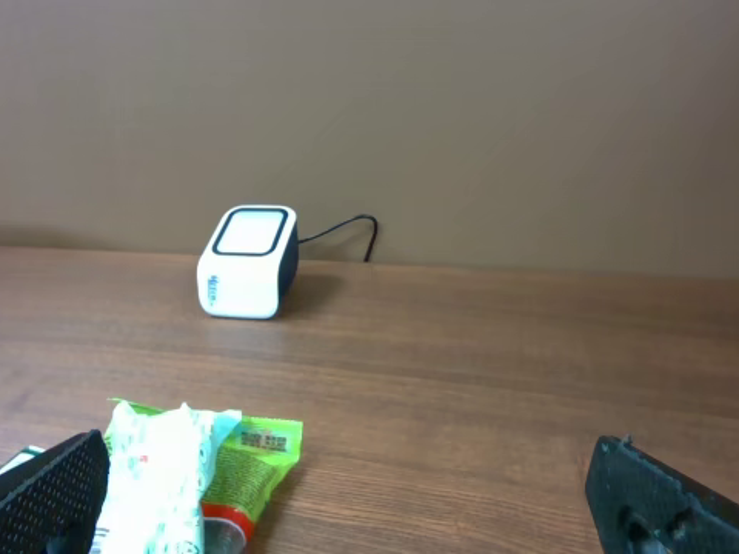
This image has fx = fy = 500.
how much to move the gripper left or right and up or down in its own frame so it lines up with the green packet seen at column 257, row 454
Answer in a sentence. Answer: Move the gripper 0.059 m to the left and 0.166 m down.
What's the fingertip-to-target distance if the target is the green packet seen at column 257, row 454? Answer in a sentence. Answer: It's 0.246 m.
